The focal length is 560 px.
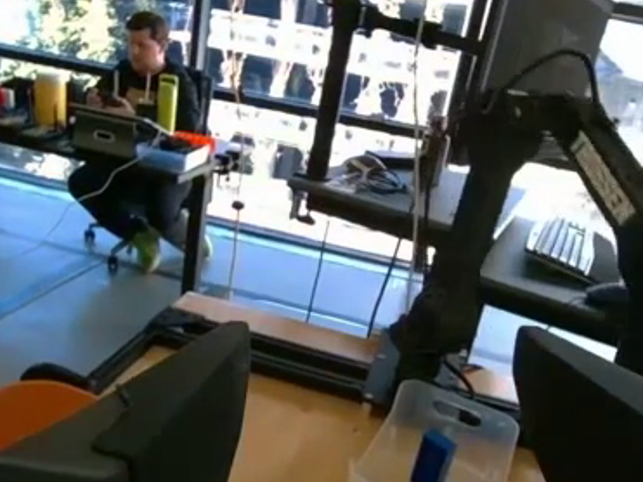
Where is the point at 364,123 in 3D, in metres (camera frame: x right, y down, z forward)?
(0.256, -0.685, 3.298)

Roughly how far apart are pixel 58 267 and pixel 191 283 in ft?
2.959

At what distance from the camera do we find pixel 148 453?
0.062m

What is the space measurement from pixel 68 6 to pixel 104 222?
5.424 ft

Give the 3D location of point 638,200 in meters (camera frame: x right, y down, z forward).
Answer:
(0.264, -0.034, 0.459)

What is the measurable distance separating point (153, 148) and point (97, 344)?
35.40 inches

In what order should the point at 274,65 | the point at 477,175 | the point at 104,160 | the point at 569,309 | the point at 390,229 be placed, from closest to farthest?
the point at 477,175, the point at 569,309, the point at 390,229, the point at 104,160, the point at 274,65

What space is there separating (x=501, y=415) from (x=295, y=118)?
2961 mm

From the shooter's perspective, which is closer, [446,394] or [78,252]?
[446,394]

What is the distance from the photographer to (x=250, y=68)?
347.4 cm

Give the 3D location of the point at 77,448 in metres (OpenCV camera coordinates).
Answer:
(-0.027, 0.023, 0.061)

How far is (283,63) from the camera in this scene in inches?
134.95

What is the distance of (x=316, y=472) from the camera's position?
63.3 centimetres

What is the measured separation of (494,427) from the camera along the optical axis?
0.673 meters

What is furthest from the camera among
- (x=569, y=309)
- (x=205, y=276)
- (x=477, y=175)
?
(x=205, y=276)

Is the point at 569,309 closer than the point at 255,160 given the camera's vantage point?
Yes

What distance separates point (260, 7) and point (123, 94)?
48.53 inches

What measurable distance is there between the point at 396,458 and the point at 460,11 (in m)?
3.071

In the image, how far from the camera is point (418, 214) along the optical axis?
1.203 meters

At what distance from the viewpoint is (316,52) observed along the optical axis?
3372mm

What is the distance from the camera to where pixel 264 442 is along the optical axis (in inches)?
26.22

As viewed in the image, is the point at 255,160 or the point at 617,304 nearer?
the point at 617,304

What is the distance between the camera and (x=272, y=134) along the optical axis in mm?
3503
